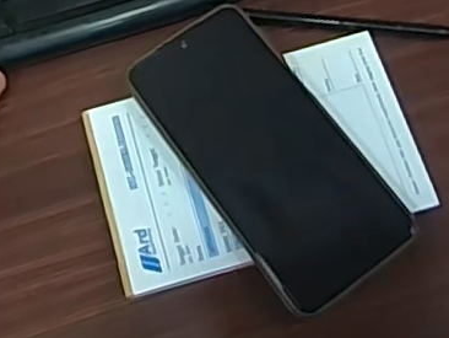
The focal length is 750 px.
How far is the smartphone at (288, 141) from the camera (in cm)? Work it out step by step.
Edge pixels: (179, 31), (362, 278)
True size across the view ≈ 16.3 cm
Size in pixels = √((362 − 179)² + (278 − 31)²) = 307 px
Depth = focal length × true size ÷ size in pixels = 750 × 16.3 ÷ 307 = 39.8 cm
